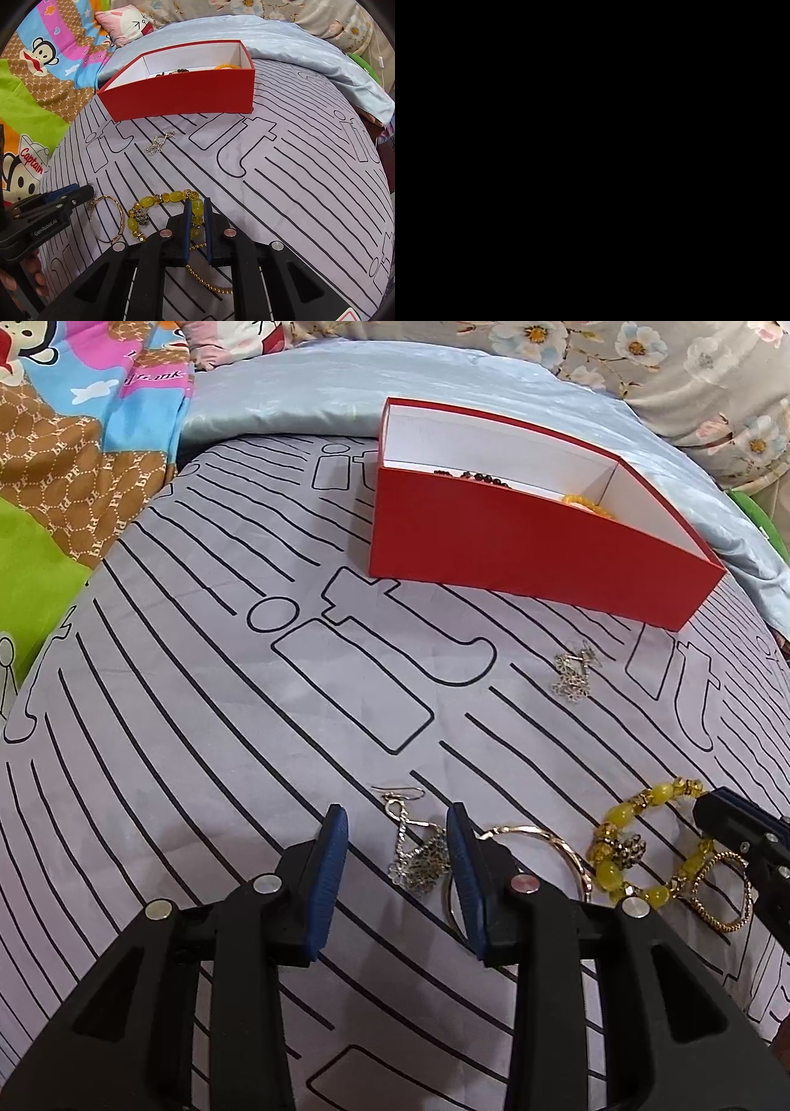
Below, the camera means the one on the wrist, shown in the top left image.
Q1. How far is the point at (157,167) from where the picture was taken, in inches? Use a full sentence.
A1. The point at (157,167) sits 6.7 in from the camera.

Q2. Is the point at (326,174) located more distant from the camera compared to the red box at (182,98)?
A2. nope

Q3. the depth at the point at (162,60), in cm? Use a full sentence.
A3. The distance from the camera to the point at (162,60) is 28.8 cm.

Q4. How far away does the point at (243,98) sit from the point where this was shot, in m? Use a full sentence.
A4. Seen from the camera, the point at (243,98) lies at a depth of 0.172 m.

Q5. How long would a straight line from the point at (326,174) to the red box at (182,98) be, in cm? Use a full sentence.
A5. The actual distance between the point at (326,174) and the red box at (182,98) is close to 20.0 cm.

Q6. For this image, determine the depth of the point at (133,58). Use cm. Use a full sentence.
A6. In this image, the depth of the point at (133,58) is roughly 34.9 cm.

